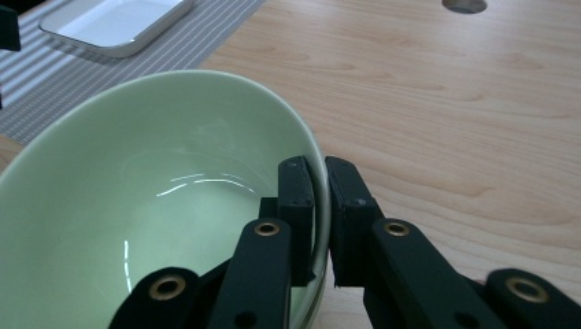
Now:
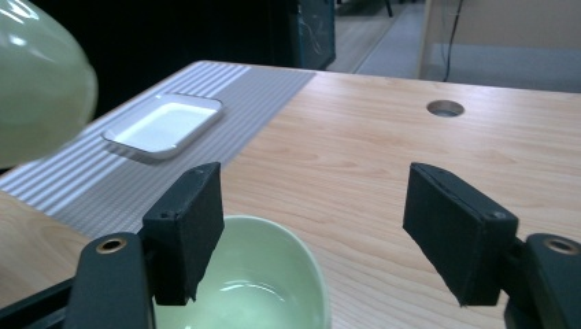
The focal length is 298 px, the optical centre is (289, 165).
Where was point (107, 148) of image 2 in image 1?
[49, 44]
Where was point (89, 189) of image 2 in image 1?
[29, 92]
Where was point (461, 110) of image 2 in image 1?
[482, 7]
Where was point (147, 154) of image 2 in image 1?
[100, 50]
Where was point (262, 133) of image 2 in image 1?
[242, 29]
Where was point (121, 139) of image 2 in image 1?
[66, 32]
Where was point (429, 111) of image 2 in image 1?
[445, 7]
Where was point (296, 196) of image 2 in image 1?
hidden
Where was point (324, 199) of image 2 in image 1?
[316, 106]
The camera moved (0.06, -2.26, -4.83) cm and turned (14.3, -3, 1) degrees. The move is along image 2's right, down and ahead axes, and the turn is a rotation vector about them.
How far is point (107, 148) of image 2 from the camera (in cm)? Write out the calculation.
Match in image 1: (49, 44)
Lens distortion: small
Corrected for the turn = (49, 44) rotated by (-14.3, 3, -1) degrees = (86, 131)
Disparity in x = 86 − 107 = -21 px
Pixels from centre = 86 − 289 = -203 px
Depth = (focal length × move right − pixels from centre × move ahead) / disparity = (298 × 0.06 − (-203) × (-4.83)) / (-21) = (17.88 − 980.49) / (-21) = -962.61 / (-21) = 45.8 cm
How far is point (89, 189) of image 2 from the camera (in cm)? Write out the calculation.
Match in image 1: (29, 92)
Lens distortion: small
Corrected for the turn = (29, 92) rotated by (-14.3, 3, -1) degrees = (61, 173)
Disparity in x = 61 − 89 = -28 px
Pixels from centre = 61 − 289 = -228 px
Depth = (focal length × move right − pixels from centre × move ahead) / disparity = (298 × 0.06 − (-228) × (-4.83)) / (-28) = (17.88 − 1101.24) / (-28) = -1083.36 / (-28) = 38.7 cm
